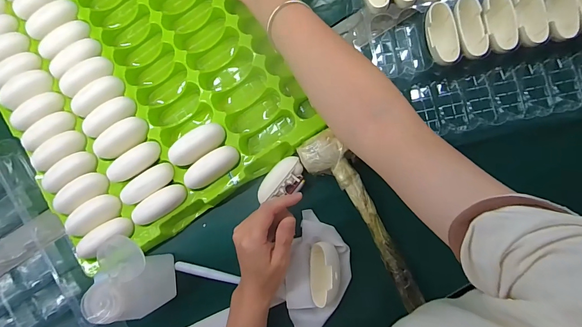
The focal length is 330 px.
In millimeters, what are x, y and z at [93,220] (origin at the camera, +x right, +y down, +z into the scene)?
(-230, 66, 385)

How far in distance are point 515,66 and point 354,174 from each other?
22.2 cm

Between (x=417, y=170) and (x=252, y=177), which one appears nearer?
(x=417, y=170)

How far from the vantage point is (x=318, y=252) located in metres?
0.364

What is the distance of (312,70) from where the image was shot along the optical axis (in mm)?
348

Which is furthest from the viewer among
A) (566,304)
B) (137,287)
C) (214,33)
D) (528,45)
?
(214,33)

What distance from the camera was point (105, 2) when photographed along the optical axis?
1.457 feet

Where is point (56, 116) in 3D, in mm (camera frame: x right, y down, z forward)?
(-283, -57, 399)

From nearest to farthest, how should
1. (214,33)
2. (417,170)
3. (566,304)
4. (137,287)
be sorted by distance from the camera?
(566,304)
(417,170)
(137,287)
(214,33)

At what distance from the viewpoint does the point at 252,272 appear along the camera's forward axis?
339 mm

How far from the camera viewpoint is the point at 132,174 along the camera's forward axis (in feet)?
1.291

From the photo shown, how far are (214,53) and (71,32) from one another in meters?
0.177

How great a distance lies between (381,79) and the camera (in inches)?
12.52

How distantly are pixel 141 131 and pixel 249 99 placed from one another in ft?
0.444

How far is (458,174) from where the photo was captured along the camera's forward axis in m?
0.262

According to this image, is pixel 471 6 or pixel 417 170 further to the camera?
pixel 471 6

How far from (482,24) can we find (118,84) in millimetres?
435

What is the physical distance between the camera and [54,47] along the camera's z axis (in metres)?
0.413

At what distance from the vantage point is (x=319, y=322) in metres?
0.380

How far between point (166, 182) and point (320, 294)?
0.217 m

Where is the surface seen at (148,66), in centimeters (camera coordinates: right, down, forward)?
(-18.4, -12.5, 42.7)

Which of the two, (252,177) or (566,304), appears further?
(252,177)

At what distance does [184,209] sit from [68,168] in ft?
0.474
